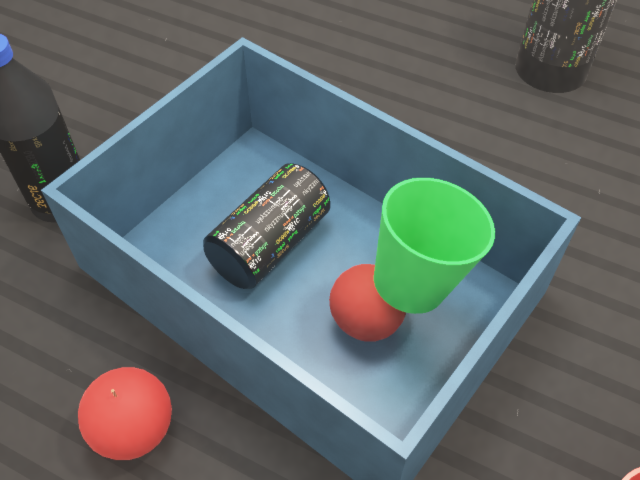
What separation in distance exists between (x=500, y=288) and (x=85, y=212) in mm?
391

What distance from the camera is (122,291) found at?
66.9 cm

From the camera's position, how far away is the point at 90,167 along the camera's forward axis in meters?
0.641

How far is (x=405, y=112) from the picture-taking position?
84.2cm

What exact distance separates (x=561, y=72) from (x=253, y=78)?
361 mm

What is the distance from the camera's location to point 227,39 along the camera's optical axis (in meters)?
0.922

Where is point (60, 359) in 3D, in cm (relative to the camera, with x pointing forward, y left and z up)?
(65.6, 23.8, -10.9)

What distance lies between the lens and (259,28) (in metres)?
0.934

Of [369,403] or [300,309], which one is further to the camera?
[300,309]

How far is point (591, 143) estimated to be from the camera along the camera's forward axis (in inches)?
31.97

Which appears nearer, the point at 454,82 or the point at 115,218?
the point at 115,218

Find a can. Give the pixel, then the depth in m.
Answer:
[267, 226], 0.664 m

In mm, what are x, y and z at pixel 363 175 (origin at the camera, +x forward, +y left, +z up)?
(747, -45, 67)

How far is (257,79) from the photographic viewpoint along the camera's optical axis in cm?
75.5

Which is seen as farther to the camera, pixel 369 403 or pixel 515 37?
pixel 515 37

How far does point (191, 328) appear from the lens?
1.977 ft

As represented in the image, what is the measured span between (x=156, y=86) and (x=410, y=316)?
430mm

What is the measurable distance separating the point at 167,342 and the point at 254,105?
283 mm
